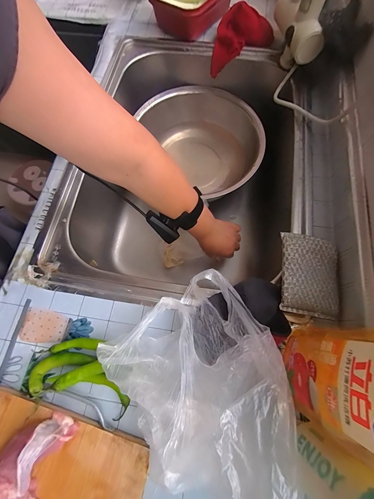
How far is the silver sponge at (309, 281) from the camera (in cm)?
33.8
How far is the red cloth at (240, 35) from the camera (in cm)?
54.0
